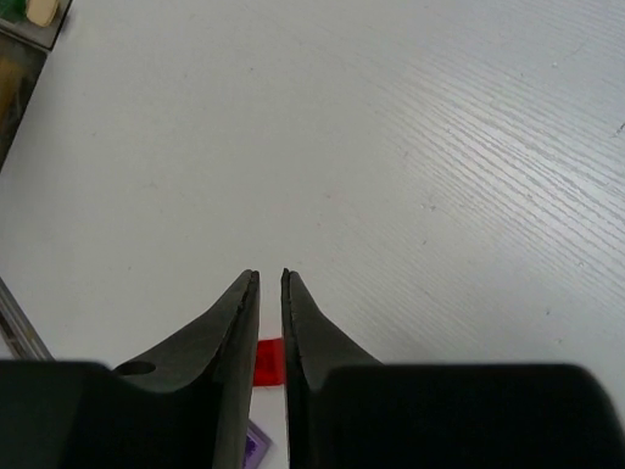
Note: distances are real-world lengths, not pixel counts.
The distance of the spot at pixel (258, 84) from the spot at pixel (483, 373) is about 377 mm.
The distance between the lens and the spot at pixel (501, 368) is 35 mm.
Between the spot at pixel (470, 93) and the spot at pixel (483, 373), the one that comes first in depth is the spot at pixel (483, 373).
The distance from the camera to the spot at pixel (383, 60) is 338 mm.
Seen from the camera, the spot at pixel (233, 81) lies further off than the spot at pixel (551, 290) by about 114 mm.
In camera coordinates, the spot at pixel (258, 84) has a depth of 383 mm.
